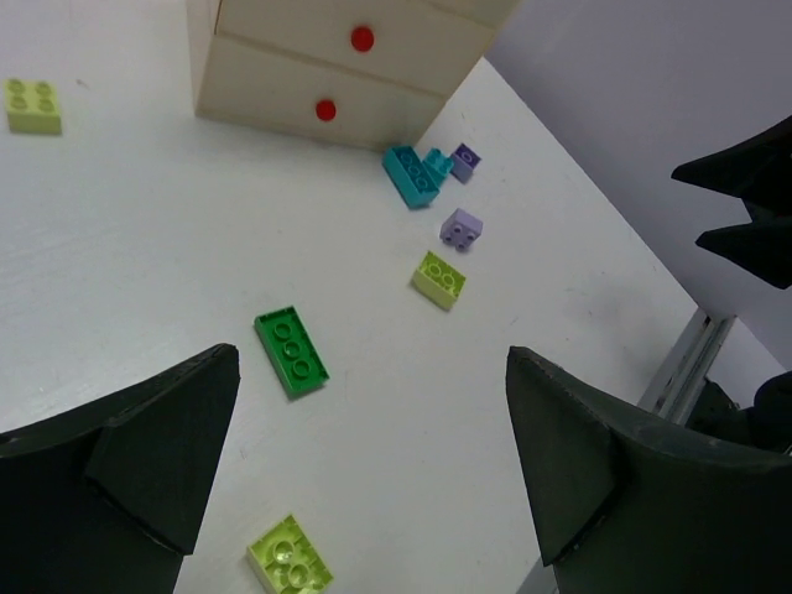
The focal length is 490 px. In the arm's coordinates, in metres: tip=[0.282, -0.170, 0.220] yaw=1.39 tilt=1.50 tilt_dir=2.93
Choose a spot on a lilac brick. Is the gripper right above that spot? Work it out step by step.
Lilac brick: at (463, 228)
Where the gripper would land: (227, 495)
Error right in the image ≈ 0.176 m
Error up in the image ≈ 0.269 m
Image right, in the arm's axes = (cos(yaw), sin(yaw)) = (cos(1.39), sin(1.39)) = (0.180, 0.984)
Image up, in the arm's axes = (-sin(yaw), cos(yaw)) = (-0.984, 0.180)
Move = error right × image right + error up × image up = 0.176 × (0.180, 0.984) + 0.269 × (-0.984, 0.180) = (-0.233, 0.222) m
Goal = tip + move = (0.282, -0.170) + (-0.233, 0.222) = (0.049, 0.052) m
Distance to move = √((-0.233)² + 0.222²) = 0.322 m
Lined up (within 0.02 m)? 0.322 ≥ 0.02, so no
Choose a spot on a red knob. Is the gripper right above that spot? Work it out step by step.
Red knob: at (361, 36)
Where the gripper would land: (227, 495)
Error right in the image ≈ 0.016 m
Error up in the image ≈ 0.331 m
Image right, in the arm's axes = (cos(yaw), sin(yaw)) = (cos(1.39), sin(1.39)) = (0.180, 0.984)
Image up, in the arm's axes = (-sin(yaw), cos(yaw)) = (-0.984, 0.180)
Move = error right × image right + error up × image up = 0.016 × (0.180, 0.984) + 0.331 × (-0.984, 0.180) = (-0.323, 0.075) m
Goal = tip + move = (0.282, -0.170) + (-0.323, 0.075) = (-0.041, -0.095) m
Distance to move = √((-0.323)² + 0.075²) = 0.332 m
Lined up (within 0.02 m)? 0.332 ≥ 0.02, so no
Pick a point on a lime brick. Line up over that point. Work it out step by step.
Lime brick: at (31, 102)
Where the gripper would land: (227, 495)
Error right in the image ≈ -0.194 m
Error up in the image ≈ 0.241 m
Image right, in the arm's axes = (cos(yaw), sin(yaw)) = (cos(1.39), sin(1.39)) = (0.180, 0.984)
Image up, in the arm's axes = (-sin(yaw), cos(yaw)) = (-0.984, 0.180)
Move = error right × image right + error up × image up = -0.194 × (0.180, 0.984) + 0.241 × (-0.984, 0.180) = (-0.272, -0.148) m
Goal = tip + move = (0.282, -0.170) + (-0.272, -0.148) = (0.010, -0.318) m
Distance to move = √((-0.272)² + (-0.148)²) = 0.310 m
Lined up already (within 0.02 m)? 0.310 ≥ 0.02, so no
